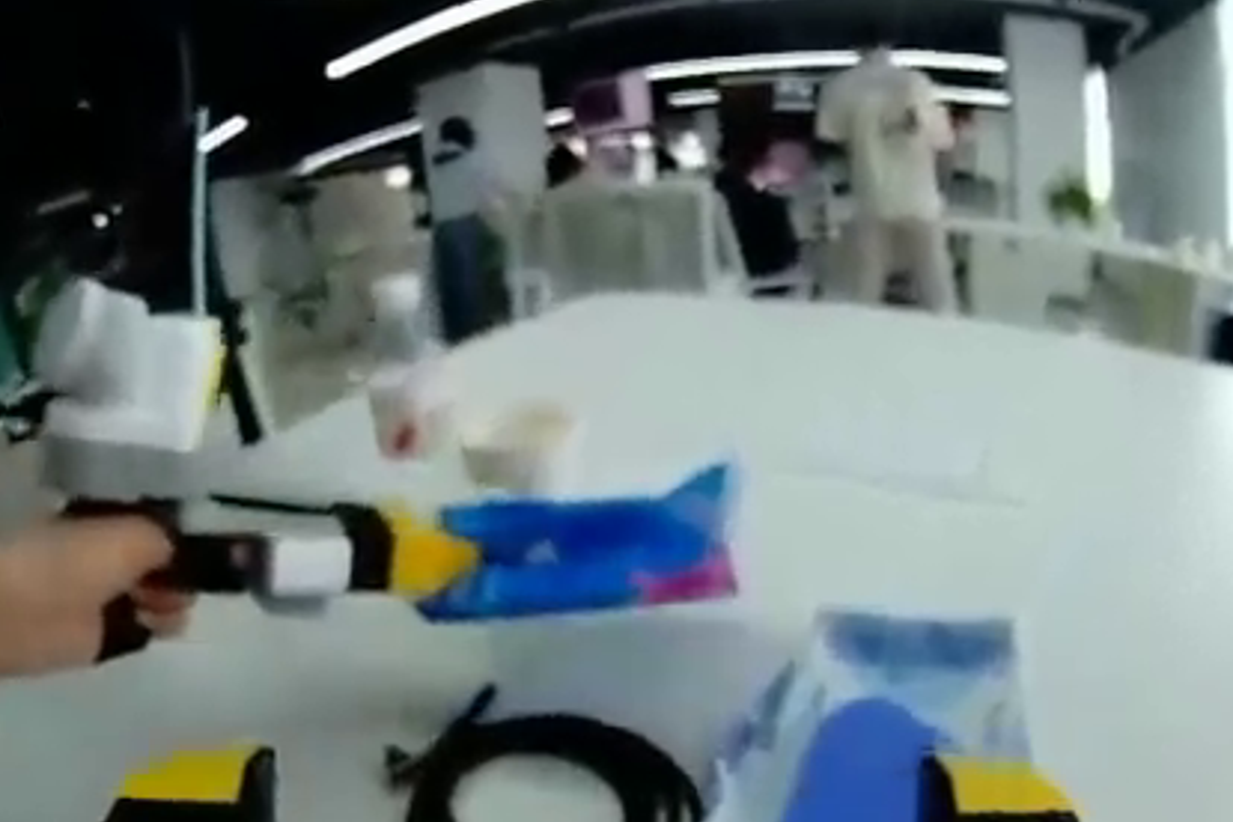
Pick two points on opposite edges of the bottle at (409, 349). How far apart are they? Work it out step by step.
Actual size ≈ 11.7 cm
Edges: (409, 275), (409, 457)
Size in the image = 457 − 275 = 182 px
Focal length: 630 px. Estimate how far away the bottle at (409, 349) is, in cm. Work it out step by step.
Distance from the camera = focal length × actual size ÷ size in the image = 630 × 11.7 ÷ 182 = 40.5 cm
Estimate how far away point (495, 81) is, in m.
5.042
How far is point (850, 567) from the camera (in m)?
0.346
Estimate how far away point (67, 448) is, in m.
0.162
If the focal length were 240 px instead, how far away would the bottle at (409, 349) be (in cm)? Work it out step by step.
Distance from the camera = focal length × actual size ÷ size in the image = 240 × 11.7 ÷ 182 = 15.4 cm
